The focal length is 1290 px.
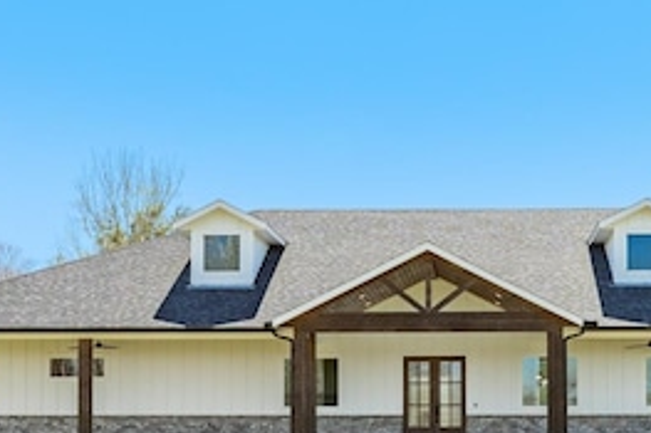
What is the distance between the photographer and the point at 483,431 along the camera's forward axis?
26199 mm

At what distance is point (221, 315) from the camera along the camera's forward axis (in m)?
26.9

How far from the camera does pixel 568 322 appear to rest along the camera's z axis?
23.4m

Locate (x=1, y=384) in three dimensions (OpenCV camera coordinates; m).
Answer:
(-6.72, 3.53, 28.06)

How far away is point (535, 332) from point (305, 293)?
5.36 metres

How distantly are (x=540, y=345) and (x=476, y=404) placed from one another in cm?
179

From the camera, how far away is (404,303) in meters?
25.8

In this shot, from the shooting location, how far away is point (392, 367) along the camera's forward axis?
87.8 ft

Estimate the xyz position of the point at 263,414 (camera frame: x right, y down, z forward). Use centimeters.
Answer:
(-125, 408, 2697)

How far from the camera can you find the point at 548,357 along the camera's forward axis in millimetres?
23824

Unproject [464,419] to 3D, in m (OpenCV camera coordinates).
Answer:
(2.83, 4.16, 26.31)

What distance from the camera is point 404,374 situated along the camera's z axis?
26.7 meters

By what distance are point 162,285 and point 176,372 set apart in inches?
81.3

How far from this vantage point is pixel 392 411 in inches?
1047

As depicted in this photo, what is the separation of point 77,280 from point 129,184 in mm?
16646

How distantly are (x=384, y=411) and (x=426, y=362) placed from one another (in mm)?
1330

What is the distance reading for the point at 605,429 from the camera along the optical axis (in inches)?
1018

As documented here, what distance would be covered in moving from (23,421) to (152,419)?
273 cm
